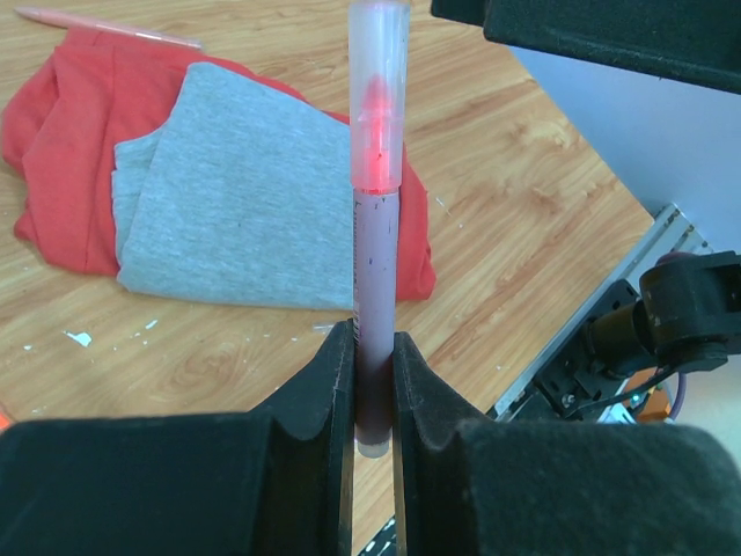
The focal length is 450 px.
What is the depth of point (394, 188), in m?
0.11
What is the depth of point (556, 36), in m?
0.09
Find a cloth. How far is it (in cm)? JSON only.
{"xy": [235, 194], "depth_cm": 33.3}
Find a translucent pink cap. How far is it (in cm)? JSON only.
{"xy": [376, 22], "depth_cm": 9.0}
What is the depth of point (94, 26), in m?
0.38
